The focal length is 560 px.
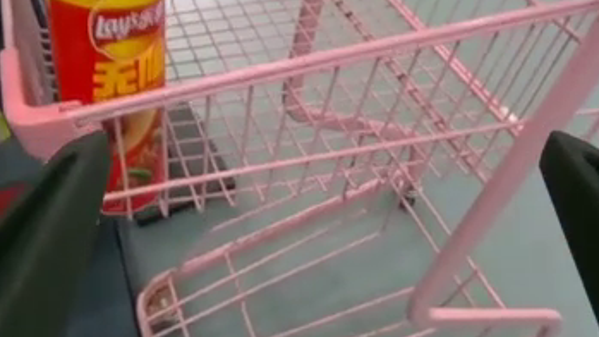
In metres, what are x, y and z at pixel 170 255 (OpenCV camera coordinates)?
(-0.253, 0.170, 1.098)

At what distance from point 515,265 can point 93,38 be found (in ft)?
3.127

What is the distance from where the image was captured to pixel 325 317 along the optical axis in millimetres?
987

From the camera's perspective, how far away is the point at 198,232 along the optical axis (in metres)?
1.136

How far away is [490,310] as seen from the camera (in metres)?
0.751

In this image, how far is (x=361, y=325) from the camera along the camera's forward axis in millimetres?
972

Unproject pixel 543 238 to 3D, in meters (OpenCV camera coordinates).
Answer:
(0.468, 0.134, 1.106)

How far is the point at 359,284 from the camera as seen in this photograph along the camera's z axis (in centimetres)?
102.6

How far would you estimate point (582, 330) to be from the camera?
99.4 cm

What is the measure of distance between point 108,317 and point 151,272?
19.5cm

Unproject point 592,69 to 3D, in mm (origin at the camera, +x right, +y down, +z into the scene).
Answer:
(212, -72, 417)

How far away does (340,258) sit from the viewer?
3.468 feet

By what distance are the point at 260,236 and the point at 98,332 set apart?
1.119 feet

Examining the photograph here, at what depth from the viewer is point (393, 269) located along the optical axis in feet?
3.428

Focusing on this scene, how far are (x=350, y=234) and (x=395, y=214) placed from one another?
10.1cm

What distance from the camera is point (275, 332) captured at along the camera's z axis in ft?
3.162
